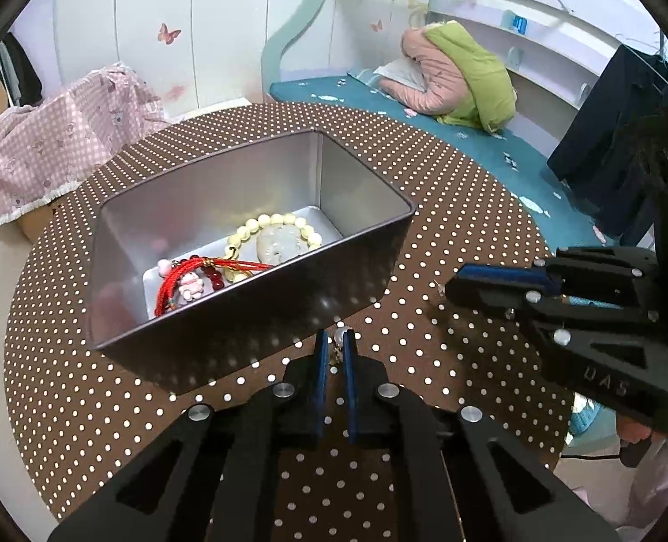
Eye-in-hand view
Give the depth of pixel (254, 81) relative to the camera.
120.7 cm
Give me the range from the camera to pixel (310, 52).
119.3 cm
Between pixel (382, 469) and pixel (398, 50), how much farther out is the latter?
125.1 cm
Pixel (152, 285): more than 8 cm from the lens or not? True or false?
true
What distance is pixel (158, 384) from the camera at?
9.9 cm
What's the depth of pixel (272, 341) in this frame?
12.5 cm
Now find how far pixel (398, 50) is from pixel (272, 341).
202.8 cm
